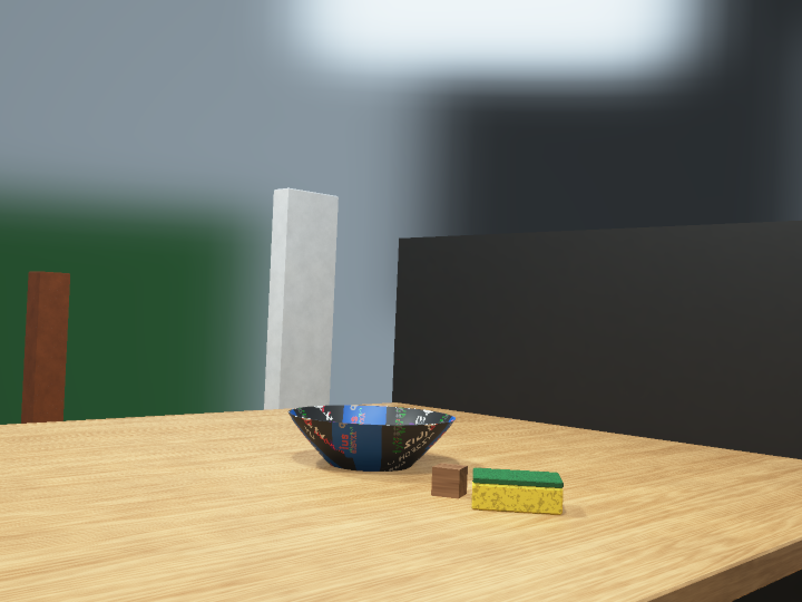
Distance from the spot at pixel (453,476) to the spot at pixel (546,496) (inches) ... 4.1 inches
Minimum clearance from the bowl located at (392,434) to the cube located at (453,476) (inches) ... 2.8 inches
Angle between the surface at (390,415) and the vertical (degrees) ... 36°
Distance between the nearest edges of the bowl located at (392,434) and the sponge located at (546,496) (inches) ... 4.5 inches
